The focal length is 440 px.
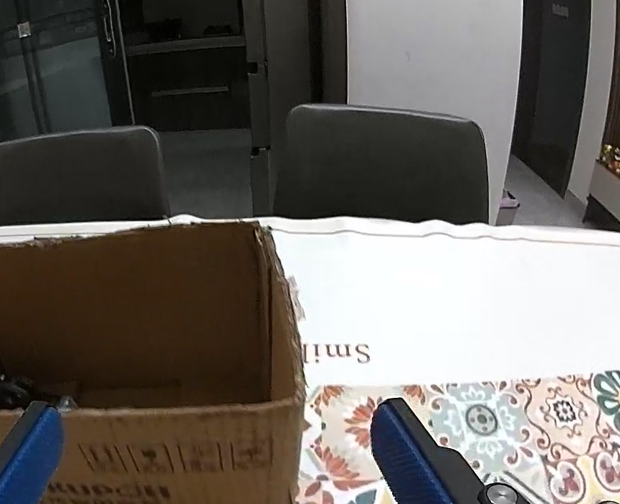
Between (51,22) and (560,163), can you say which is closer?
(51,22)

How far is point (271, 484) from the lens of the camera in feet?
0.609

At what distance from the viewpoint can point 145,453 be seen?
158mm

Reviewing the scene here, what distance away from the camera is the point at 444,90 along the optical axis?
1.310 m

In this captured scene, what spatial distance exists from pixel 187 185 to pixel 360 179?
1.841m

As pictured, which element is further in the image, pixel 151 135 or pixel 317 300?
pixel 151 135

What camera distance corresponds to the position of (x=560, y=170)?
8.911ft

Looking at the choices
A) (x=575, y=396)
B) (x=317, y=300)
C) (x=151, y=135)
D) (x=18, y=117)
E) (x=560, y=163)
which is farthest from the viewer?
(x=560, y=163)

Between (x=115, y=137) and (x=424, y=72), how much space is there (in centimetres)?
100.8

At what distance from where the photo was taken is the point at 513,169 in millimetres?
3016

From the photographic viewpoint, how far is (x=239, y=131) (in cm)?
330.3

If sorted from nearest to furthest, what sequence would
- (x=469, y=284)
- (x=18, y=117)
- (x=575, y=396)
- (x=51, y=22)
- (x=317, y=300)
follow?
(x=575, y=396), (x=317, y=300), (x=469, y=284), (x=51, y=22), (x=18, y=117)

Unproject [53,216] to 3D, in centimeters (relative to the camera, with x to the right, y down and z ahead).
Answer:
(-41.5, -6.6, 63.5)

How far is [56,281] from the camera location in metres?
0.265

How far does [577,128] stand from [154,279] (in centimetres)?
300.3

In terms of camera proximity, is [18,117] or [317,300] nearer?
[317,300]

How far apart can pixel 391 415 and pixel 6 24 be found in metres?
1.740

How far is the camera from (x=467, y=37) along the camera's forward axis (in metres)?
1.221

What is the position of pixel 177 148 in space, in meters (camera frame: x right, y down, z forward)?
(-0.922, -0.750, 2.998)

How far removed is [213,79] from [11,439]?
3.303 meters

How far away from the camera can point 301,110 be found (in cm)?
74.9

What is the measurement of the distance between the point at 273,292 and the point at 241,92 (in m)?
3.119

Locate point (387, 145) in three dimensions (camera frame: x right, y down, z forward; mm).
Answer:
(138, -182, 745)
